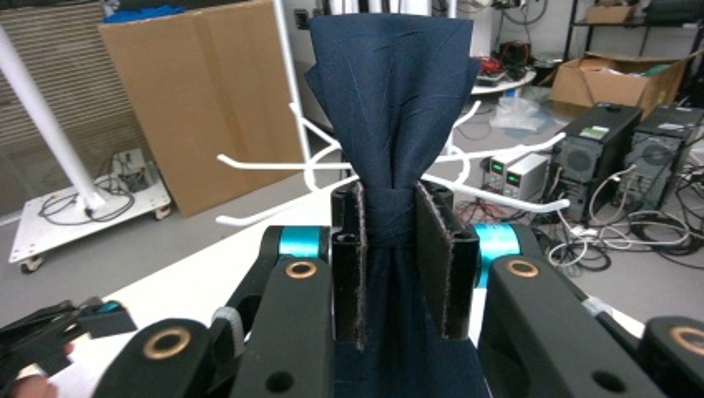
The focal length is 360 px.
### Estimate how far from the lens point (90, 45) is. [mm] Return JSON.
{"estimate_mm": 2065}

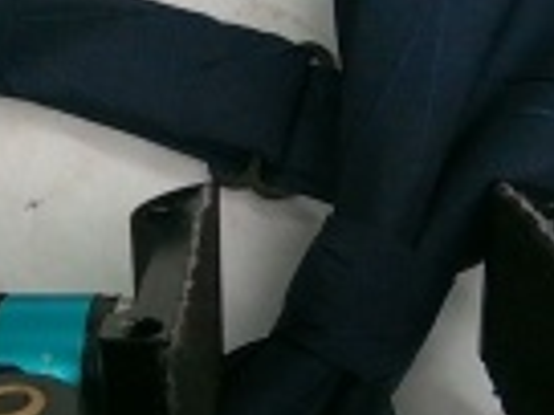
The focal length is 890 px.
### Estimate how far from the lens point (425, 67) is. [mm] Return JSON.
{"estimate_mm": 96}

